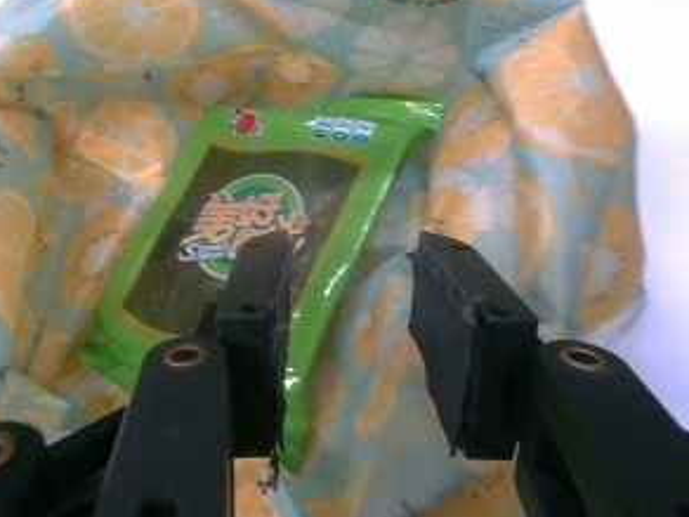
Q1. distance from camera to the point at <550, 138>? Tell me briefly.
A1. Maybe 14.2 cm.

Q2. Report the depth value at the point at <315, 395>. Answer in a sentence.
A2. It's about 17.7 cm away.

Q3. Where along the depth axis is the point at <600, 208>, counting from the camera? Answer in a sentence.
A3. The point at <600, 208> sits about 14.2 cm away.

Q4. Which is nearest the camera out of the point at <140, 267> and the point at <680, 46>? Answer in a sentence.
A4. It's the point at <140, 267>.

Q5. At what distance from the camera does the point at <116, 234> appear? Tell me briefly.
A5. Somewhere near 22.1 cm.

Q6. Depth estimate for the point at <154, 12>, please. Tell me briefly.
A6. 18.6 cm.

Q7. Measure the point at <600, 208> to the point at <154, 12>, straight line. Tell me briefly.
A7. Close to 16.6 cm.

